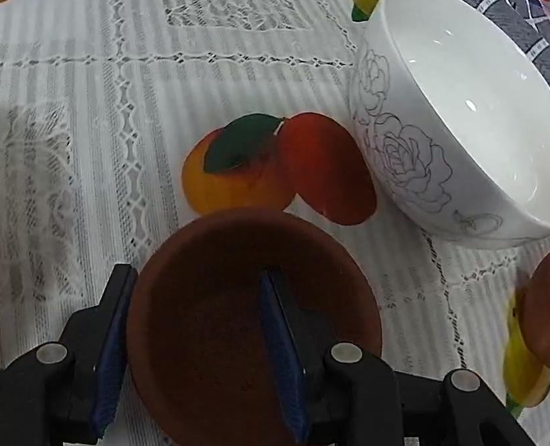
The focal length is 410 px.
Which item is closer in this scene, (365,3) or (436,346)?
(436,346)

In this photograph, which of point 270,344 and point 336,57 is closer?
point 270,344

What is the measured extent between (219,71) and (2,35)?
0.101 meters

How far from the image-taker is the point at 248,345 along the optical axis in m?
0.122

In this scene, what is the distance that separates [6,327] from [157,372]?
0.167 ft

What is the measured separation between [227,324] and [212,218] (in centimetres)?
3.5

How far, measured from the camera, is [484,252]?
189 millimetres

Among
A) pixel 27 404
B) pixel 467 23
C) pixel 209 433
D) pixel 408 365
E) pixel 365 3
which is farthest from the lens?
pixel 365 3

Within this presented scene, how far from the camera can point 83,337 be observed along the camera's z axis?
8.2cm

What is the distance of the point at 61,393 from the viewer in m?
0.068

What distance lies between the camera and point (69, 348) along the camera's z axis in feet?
0.248

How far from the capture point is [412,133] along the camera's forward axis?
0.121m

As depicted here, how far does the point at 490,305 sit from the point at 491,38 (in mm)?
132

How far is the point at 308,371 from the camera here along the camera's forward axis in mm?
80

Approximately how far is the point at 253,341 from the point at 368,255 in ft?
0.207

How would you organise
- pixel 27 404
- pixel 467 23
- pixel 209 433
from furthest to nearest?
pixel 467 23
pixel 209 433
pixel 27 404

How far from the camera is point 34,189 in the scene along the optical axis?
0.394 feet

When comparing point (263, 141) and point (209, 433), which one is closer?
point (209, 433)

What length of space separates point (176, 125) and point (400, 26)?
0.106 metres

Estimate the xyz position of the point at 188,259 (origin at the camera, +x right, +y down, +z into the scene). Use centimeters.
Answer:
(-2.3, 1.0, 10.9)

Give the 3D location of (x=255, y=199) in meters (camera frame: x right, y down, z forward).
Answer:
(-0.007, -0.009, 0.151)

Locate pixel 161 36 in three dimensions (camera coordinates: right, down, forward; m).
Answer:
(-0.049, -0.084, 0.164)

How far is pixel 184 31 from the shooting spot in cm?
17.1
